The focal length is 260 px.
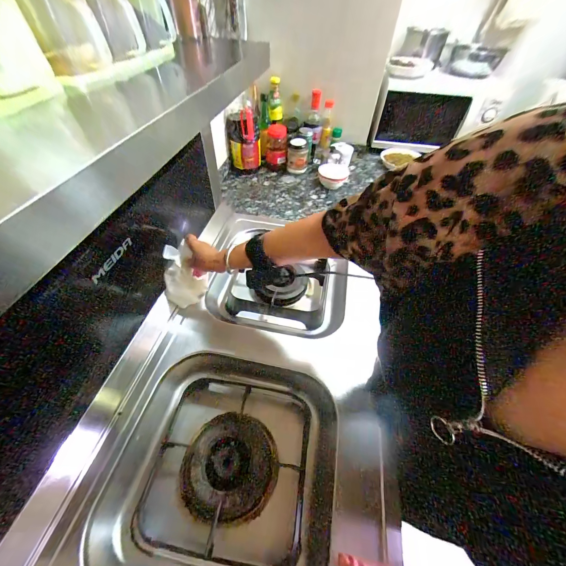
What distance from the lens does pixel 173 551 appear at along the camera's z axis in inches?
14.70

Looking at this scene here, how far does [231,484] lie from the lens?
416mm

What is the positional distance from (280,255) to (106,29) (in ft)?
1.273

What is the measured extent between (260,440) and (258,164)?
1006mm

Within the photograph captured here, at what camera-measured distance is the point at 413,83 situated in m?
1.095

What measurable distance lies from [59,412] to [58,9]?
59.2cm

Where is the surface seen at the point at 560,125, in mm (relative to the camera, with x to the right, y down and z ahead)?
(167, -95, 155)

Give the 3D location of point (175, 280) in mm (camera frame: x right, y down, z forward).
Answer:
(-247, -5, 596)

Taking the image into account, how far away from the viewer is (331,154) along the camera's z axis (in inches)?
42.25

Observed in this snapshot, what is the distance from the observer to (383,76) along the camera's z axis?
3.720ft

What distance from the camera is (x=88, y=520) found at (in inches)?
15.23

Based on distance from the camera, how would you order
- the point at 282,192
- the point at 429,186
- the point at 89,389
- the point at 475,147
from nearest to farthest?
the point at 475,147, the point at 429,186, the point at 89,389, the point at 282,192

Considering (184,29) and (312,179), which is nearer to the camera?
(184,29)

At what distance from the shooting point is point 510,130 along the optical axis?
0.175m

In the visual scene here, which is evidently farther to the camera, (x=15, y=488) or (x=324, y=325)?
(x=324, y=325)

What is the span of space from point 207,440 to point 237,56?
1.057 metres

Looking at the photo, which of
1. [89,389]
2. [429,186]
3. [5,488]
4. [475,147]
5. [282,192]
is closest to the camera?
[475,147]

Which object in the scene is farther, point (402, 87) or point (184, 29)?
point (402, 87)

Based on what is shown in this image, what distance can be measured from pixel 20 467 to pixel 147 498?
0.679 ft

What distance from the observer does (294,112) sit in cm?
121.4

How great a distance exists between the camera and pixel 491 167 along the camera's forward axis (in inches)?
7.15

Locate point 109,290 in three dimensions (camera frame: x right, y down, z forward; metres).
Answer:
(-0.373, 0.017, 0.555)

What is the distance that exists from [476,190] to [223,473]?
510 millimetres
